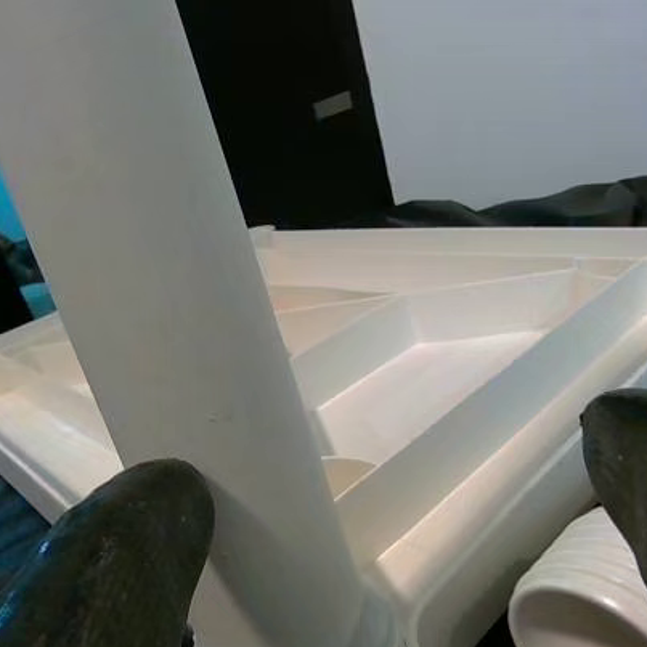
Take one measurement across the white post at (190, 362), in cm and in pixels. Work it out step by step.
True span ≈ 3.0 cm
Endpoints: (97, 398), (276, 331)
Apparent span = √((276 - 97)² + (398 - 331)²) = 191 px
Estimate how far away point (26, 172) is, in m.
0.087
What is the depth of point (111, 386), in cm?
9.9
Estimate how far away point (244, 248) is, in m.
0.095
